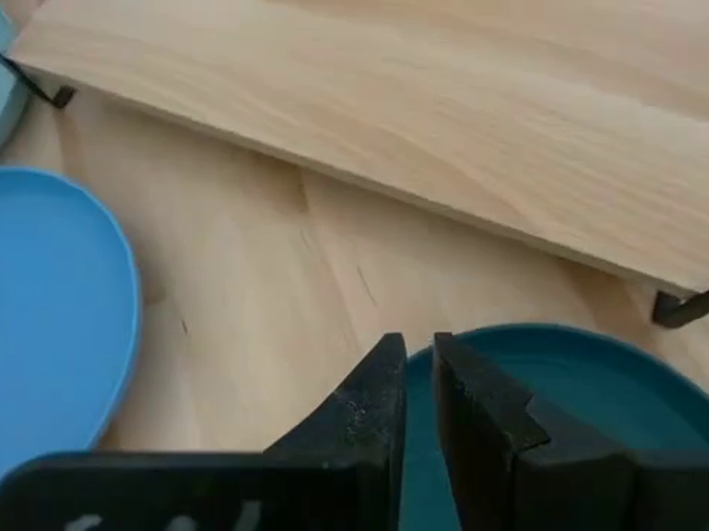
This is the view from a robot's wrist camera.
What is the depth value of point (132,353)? The camera is 23.3 cm from point (132,353).
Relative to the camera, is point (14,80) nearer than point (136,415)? No.
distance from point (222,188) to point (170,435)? Around 14.2 cm, point to point.
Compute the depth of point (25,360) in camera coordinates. It's 26.8 cm away.
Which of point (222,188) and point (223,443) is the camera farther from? Point (222,188), by depth.
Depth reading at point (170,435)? Roughly 24.4 cm from the viewpoint.
